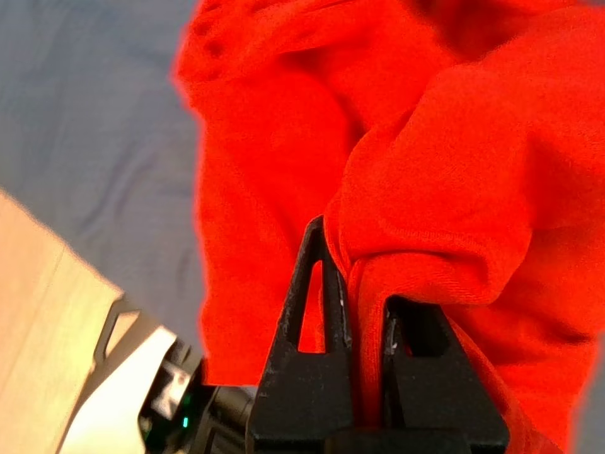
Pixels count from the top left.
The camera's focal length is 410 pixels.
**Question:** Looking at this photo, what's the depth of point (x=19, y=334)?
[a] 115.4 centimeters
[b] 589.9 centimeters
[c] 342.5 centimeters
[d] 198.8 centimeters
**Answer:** a

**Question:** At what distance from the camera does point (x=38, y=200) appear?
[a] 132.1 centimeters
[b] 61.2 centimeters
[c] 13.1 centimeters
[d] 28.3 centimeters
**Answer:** d

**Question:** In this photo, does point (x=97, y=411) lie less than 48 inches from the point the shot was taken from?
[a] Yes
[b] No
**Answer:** a

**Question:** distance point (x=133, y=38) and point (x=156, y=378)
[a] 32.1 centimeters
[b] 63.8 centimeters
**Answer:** b

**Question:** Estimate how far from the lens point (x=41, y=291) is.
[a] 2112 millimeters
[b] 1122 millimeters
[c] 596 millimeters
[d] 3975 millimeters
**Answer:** b

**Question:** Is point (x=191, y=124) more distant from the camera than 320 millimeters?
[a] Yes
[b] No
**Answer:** b

